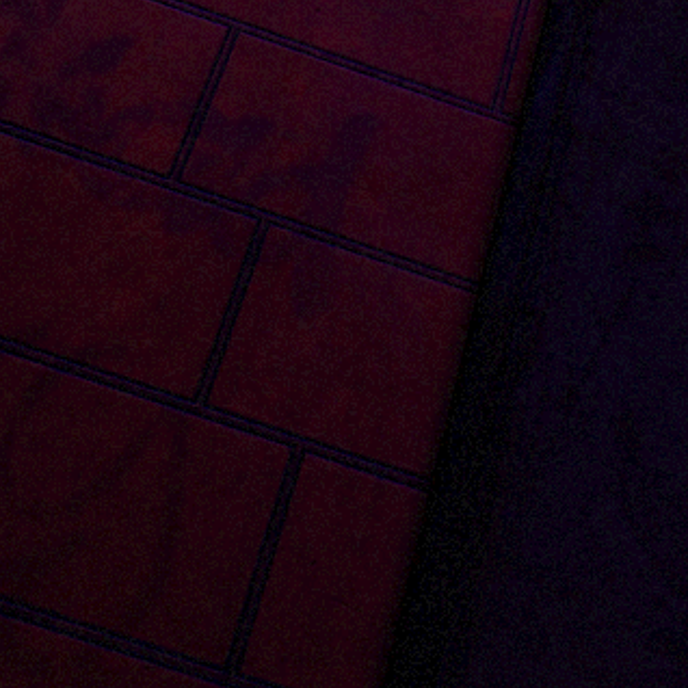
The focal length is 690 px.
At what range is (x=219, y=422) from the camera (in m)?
1.60

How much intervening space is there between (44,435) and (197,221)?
0.61 meters

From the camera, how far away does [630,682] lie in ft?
4.44

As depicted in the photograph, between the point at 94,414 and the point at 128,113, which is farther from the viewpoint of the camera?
the point at 128,113

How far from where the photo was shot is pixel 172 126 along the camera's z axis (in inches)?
67.0

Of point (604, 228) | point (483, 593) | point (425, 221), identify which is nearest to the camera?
point (483, 593)

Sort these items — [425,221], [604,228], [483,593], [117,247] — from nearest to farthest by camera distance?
[483,593], [604,228], [117,247], [425,221]

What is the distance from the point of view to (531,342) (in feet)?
4.70

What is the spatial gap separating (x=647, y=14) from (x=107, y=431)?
5.28ft

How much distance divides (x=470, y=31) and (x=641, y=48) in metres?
0.49

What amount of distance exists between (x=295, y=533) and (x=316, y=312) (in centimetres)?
51

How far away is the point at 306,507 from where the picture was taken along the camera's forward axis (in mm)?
1607

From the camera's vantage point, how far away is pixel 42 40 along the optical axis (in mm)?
1677

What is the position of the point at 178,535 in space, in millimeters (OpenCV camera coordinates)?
(-367, 408, 1547)

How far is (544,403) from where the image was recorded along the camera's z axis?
1.42 m

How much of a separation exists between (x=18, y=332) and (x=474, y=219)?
1.16 m

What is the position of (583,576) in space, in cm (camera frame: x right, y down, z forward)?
(44, 42, 137)

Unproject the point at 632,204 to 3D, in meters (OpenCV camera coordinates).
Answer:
(0.63, -0.31, 1.53)

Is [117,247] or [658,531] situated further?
[117,247]

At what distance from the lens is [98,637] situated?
58.5 inches

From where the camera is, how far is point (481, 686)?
51.3 inches

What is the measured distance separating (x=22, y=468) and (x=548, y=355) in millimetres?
1142

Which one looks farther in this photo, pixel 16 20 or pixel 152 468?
pixel 16 20
